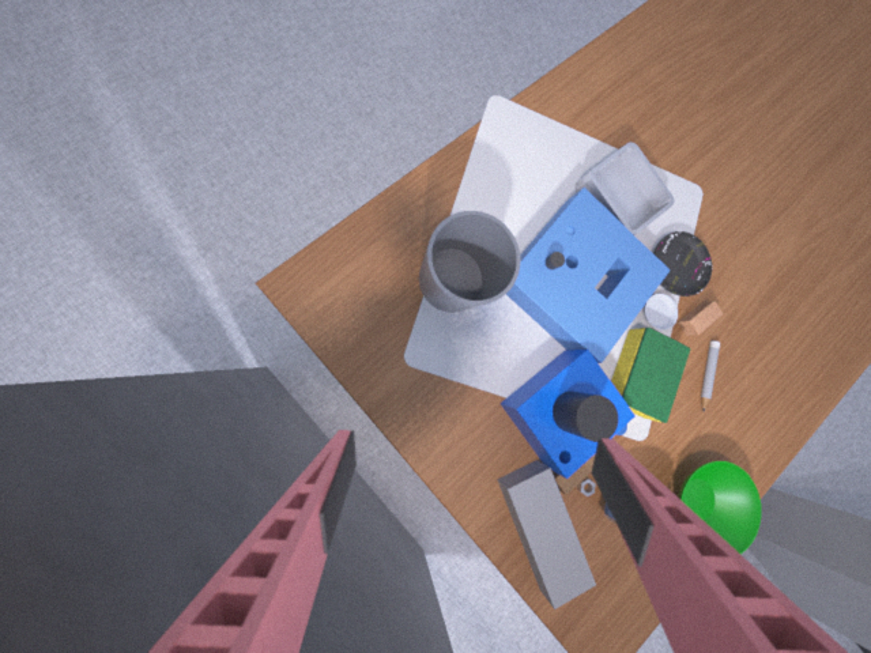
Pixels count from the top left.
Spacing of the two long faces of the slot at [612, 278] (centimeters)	2.2 cm
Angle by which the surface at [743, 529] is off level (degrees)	53°
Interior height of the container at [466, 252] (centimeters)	10.3 cm
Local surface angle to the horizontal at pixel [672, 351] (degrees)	0°
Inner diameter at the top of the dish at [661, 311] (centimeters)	4.9 cm
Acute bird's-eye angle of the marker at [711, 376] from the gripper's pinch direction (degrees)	76°
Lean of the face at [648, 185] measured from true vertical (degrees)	1°
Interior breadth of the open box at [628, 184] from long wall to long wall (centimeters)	7.9 cm
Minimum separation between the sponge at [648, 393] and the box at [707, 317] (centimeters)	3.7 cm
